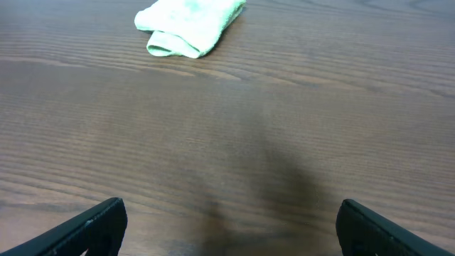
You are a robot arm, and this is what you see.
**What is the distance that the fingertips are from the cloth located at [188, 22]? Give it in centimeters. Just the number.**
31.2

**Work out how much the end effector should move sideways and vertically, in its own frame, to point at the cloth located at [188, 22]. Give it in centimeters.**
left 6.0 / up 6.3

